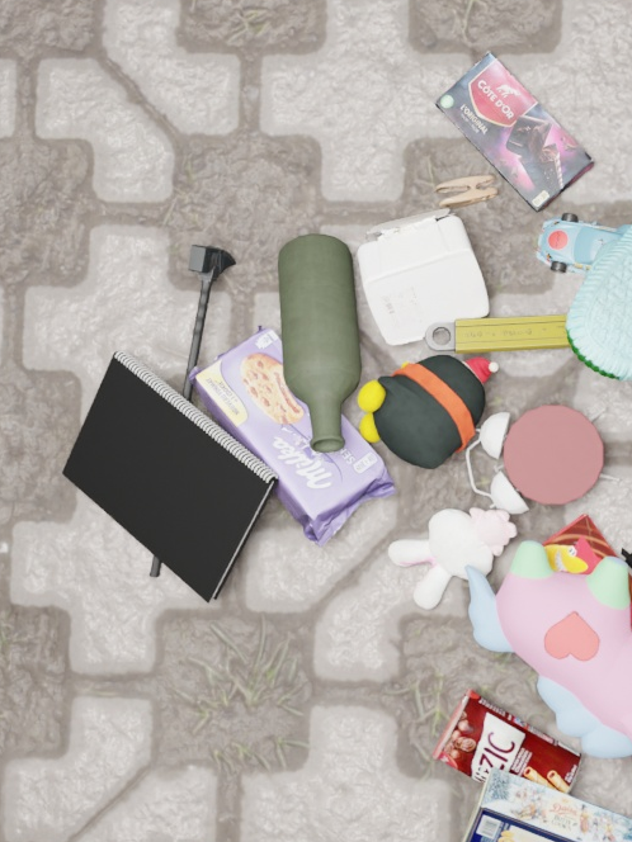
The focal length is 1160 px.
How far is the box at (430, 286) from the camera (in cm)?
110.4
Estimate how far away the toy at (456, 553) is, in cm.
109.4
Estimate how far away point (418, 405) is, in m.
1.034
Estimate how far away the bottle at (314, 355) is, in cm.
107.0
